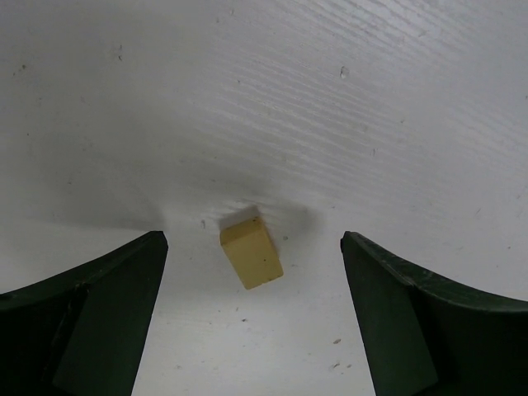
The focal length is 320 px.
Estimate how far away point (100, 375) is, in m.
0.091
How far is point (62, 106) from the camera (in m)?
0.122
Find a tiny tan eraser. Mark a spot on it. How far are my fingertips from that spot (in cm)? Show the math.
Where the fingertips would meet: pixel (253, 237), depth ≈ 14.9 cm
Tiny tan eraser: pixel (246, 242), depth ≈ 15.3 cm
Ahead = object depth - fingertip depth = 15.3 - 14.9 = 0.4 cm
Right of the fingertips ≈ -0.4 cm
Down from the fingertips ≈ 0.3 cm
Total distance = √(ahead² + right² + down²) = √(0.4² + (-0.4)² + 0.3²) = 0.6 cm
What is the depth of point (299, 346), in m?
0.213
